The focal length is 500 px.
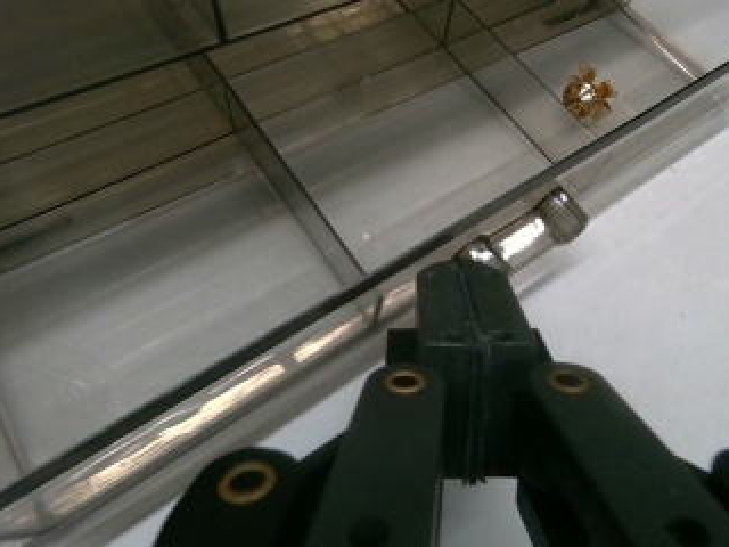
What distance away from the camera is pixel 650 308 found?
122 mm

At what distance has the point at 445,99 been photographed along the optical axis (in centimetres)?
15.2

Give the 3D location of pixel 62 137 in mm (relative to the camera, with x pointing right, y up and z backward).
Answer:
(-79, 36, -136)

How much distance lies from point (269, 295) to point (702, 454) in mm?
106

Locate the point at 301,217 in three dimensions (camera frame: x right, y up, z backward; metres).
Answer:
(-0.016, 0.014, -0.129)

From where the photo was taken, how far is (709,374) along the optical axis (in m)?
0.11

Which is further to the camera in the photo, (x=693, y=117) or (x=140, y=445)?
(x=693, y=117)

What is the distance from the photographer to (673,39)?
0.17 meters

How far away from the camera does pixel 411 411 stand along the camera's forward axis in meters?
0.06

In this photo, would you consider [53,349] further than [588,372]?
Yes

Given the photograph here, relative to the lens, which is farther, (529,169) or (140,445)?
(529,169)

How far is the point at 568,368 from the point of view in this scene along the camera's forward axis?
0.228 feet

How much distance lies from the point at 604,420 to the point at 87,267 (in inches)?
4.51

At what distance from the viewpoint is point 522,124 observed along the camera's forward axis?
149mm

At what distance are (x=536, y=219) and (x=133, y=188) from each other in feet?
0.33

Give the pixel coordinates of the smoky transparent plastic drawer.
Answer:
[265, 206]

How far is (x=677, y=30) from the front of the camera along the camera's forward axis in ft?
0.57
